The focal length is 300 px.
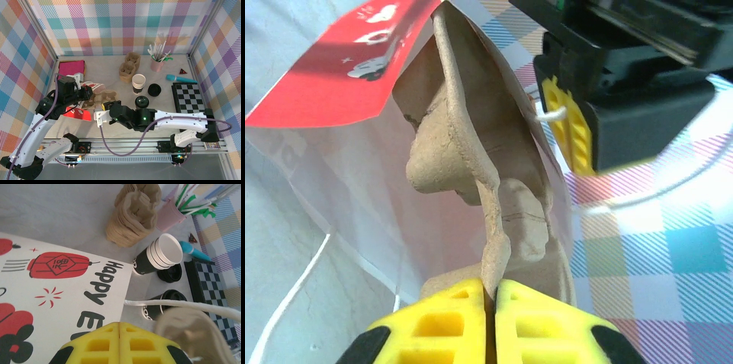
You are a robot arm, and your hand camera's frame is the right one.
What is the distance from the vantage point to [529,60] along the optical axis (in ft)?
2.47

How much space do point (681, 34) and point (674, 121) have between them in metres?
0.06

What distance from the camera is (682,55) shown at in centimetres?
7.1

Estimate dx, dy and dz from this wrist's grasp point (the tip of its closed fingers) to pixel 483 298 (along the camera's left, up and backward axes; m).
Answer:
(0.002, 0.005, 0.016)

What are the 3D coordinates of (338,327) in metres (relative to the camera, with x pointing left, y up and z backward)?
(0.160, -0.157, -0.322)

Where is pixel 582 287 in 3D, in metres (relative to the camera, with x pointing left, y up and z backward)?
(-0.227, -0.245, -0.698)

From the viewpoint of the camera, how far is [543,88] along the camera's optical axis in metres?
0.14

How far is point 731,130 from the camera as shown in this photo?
0.58m

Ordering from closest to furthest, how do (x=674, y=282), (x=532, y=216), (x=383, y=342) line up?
(x=383, y=342) → (x=532, y=216) → (x=674, y=282)

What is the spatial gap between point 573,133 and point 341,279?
0.32 metres

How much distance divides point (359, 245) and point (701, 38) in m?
0.37

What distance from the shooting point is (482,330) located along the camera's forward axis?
62 millimetres

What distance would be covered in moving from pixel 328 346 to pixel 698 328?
2.038ft

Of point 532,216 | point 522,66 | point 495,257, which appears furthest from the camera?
point 522,66

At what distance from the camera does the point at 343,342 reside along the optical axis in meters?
0.32

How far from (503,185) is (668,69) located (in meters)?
0.07

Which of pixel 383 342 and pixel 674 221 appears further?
pixel 674 221

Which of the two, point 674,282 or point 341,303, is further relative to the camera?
point 674,282

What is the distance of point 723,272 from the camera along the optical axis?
0.55 m

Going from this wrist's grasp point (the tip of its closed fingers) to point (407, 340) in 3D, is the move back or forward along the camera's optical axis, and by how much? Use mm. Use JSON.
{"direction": "back", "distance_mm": 34}

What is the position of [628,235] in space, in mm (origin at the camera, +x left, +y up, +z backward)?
(-316, -117, -660)

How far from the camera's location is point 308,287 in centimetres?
30.8

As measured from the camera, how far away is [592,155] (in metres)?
0.12

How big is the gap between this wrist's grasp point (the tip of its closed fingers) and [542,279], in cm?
5.5

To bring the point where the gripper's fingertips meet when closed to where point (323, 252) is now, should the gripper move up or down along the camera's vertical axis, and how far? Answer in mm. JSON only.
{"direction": "down", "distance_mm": 42}

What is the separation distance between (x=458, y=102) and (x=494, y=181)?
2.7 cm
